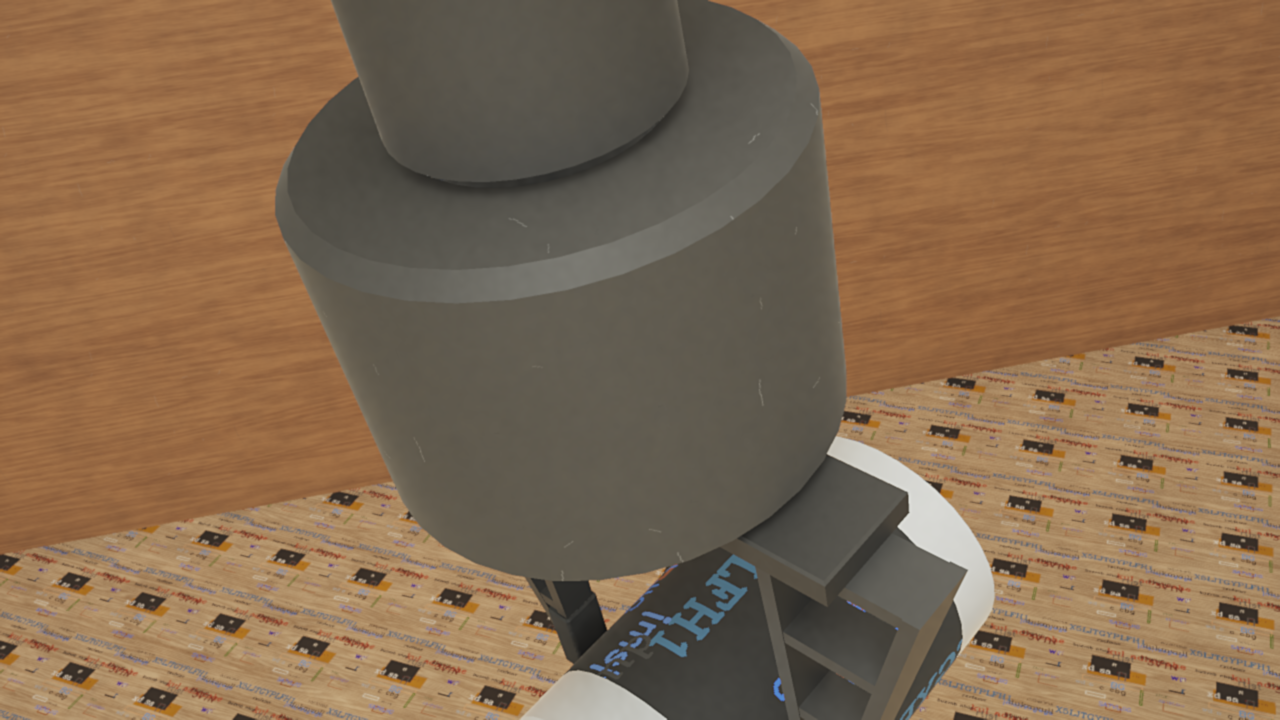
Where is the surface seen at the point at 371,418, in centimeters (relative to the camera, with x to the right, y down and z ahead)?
(-4.1, 0.9, 18.9)

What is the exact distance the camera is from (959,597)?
0.971ft

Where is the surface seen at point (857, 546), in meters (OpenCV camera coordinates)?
(0.034, 0.029, 0.190)

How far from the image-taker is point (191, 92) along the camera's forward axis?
1.696 metres

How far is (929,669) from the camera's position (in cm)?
29.2

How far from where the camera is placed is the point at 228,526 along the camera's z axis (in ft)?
6.668

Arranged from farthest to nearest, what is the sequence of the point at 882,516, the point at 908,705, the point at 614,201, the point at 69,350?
the point at 69,350, the point at 908,705, the point at 882,516, the point at 614,201

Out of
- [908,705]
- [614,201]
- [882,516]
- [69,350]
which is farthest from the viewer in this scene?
[69,350]

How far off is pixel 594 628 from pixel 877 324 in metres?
1.873

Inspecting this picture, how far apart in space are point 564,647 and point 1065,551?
1.655 meters

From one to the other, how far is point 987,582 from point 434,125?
0.659ft

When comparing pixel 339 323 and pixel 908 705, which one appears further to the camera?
pixel 908 705

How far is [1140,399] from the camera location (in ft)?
6.936

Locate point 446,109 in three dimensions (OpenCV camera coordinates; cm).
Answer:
(-2.5, -3.2, 15.8)

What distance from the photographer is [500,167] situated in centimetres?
16.3

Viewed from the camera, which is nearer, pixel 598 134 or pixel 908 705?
pixel 598 134

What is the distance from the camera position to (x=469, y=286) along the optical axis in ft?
0.509

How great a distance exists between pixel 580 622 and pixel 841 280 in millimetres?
1810

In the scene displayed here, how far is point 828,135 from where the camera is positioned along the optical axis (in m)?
1.919

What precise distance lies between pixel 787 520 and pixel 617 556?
0.095ft

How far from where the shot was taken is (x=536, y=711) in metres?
0.276

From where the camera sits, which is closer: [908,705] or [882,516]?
[882,516]

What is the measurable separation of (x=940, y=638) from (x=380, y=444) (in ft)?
0.517
